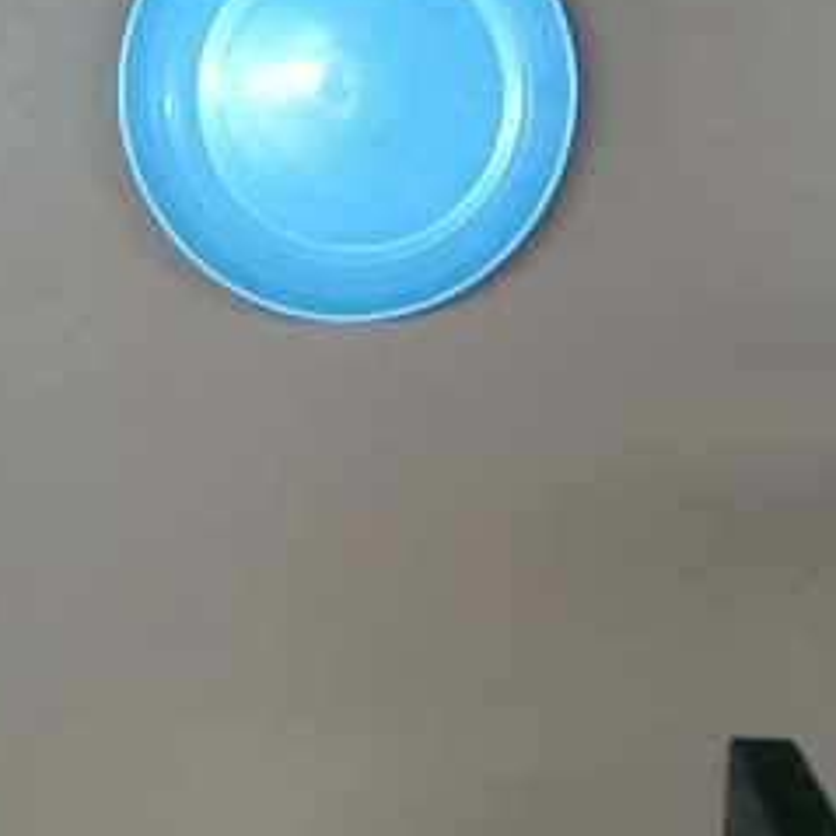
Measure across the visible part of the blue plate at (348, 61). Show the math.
Real span ≈ 19.9 cm
Opposite edges: (120, 90), (575, 90)
Span in pixels = 575 - 120 = 455 px
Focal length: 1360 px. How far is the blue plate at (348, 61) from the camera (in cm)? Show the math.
Depth = focal length * real span / span in pixels = 1360 * 19.9 / 455 = 59.5 cm
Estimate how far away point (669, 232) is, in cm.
61.5
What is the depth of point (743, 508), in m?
0.626
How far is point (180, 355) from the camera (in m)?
0.627
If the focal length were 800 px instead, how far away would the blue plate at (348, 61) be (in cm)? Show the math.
Depth = focal length * real span / span in pixels = 800 * 19.9 / 455 = 35.0 cm
